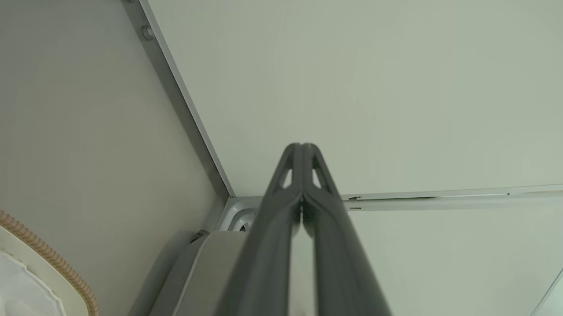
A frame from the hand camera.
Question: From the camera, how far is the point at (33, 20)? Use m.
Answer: 0.452 m

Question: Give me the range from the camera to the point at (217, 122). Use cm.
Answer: 79.4 cm

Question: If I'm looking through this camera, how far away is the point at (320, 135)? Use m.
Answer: 0.763 m

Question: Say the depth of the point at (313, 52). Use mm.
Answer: 615 mm

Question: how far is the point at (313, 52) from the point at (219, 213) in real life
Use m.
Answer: 0.666 m

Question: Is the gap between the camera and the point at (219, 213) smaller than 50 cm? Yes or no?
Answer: no

